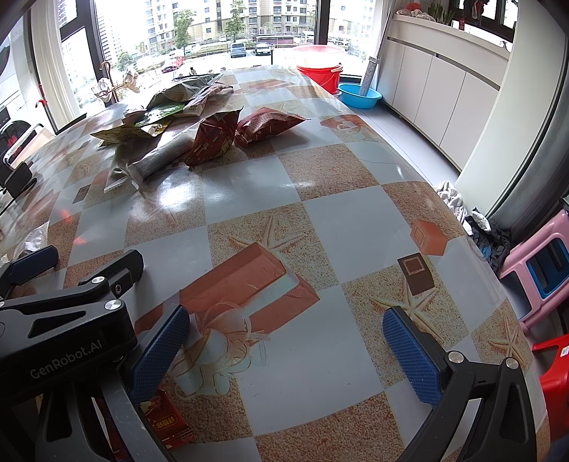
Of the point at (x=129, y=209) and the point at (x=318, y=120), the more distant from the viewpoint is the point at (x=318, y=120).
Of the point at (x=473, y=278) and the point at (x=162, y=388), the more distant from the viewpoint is the point at (x=473, y=278).
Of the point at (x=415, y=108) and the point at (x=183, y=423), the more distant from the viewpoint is the point at (x=415, y=108).
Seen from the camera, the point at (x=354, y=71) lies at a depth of 1638 millimeters.
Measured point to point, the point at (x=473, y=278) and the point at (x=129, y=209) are 268 millimeters apart.
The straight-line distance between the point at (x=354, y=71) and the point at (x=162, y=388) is 2271 millimeters.
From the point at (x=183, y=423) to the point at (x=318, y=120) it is 285 millimeters.
